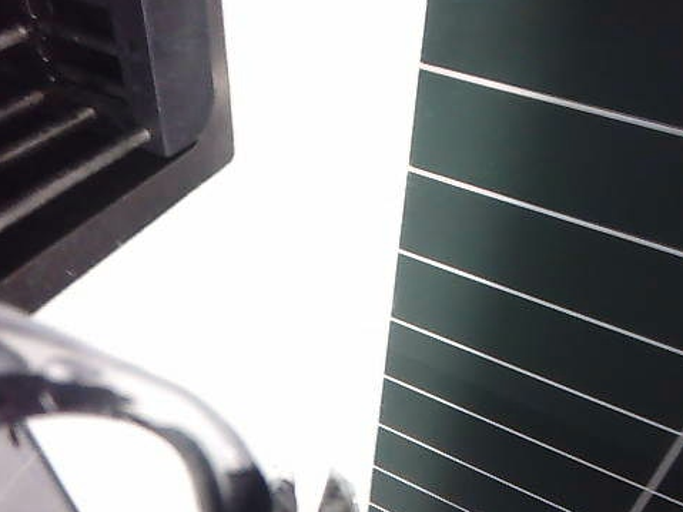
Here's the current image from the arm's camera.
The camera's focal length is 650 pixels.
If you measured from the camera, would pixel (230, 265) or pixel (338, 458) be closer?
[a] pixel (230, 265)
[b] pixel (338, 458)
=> a
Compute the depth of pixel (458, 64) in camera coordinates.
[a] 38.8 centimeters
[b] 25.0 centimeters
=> a
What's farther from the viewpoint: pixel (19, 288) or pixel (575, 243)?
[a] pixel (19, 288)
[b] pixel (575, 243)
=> b
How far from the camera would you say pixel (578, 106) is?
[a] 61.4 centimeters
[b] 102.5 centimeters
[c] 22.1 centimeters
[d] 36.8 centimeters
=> d
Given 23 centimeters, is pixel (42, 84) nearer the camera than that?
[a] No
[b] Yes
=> a
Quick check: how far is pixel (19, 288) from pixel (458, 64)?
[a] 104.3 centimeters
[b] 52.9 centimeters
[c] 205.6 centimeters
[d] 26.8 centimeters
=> d
